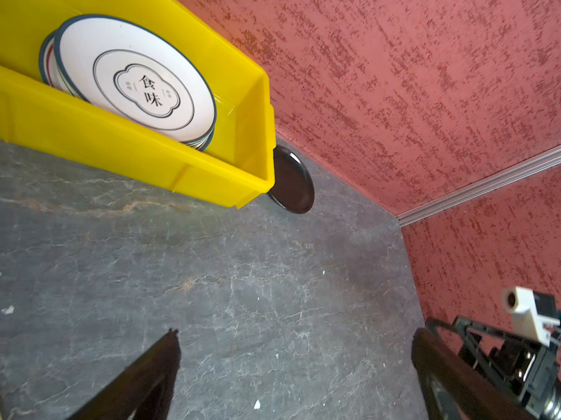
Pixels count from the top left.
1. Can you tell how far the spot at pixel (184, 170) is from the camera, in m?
0.291 meters
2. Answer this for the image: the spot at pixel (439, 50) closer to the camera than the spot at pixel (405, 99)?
yes
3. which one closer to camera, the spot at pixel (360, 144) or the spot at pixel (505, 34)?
the spot at pixel (505, 34)
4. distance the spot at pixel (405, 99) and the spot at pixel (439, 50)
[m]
0.099 meters
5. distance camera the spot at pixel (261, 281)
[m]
0.380 meters
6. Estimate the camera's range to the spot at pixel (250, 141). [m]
0.402 meters
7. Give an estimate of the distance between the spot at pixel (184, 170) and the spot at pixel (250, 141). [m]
0.143 meters
